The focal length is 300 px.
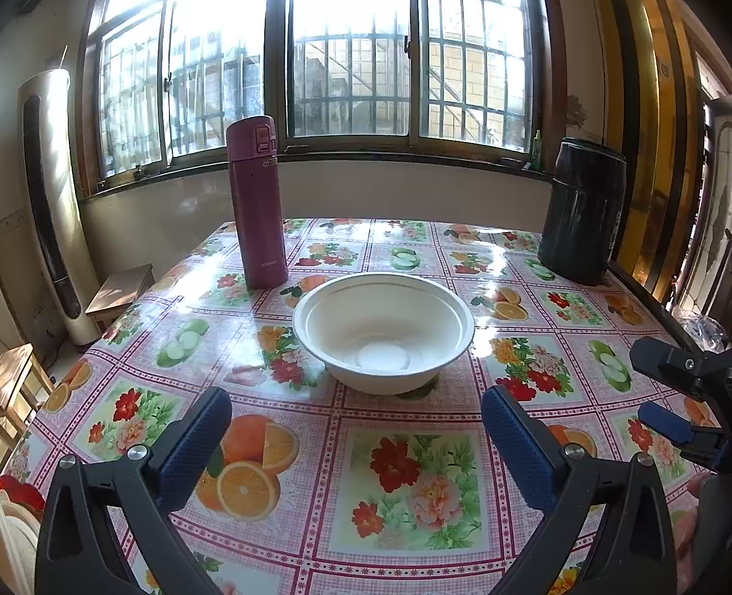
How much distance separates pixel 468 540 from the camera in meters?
0.130

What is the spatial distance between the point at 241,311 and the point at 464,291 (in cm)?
29.1

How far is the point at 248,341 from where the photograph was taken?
0.295 metres

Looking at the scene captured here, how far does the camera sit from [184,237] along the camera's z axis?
1302mm

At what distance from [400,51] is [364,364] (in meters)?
1.479

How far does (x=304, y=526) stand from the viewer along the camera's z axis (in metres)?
0.141

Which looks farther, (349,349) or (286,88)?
(286,88)

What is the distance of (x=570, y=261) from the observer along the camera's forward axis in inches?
16.74

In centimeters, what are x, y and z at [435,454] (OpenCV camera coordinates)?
(5.1, 11.3, 19.0)

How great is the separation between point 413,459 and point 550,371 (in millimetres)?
174

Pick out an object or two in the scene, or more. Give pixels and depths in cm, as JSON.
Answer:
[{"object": "maroon thermos", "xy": [257, 202], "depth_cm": 33.6}, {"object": "black canister", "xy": [584, 210], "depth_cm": 38.3}, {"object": "fruit-and-flower tablecloth", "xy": [408, 472], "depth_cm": 17.8}, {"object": "white empty bowl", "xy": [383, 330], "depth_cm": 30.5}]

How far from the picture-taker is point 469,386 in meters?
0.245

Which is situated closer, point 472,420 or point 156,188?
point 472,420

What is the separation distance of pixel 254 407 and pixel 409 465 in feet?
0.433

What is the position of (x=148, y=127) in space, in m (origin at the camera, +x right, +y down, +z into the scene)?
(-1.197, -0.955, 1.114)

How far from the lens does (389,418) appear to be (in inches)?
8.61

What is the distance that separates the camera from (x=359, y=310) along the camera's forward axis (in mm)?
304

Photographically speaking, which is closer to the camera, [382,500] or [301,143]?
[382,500]
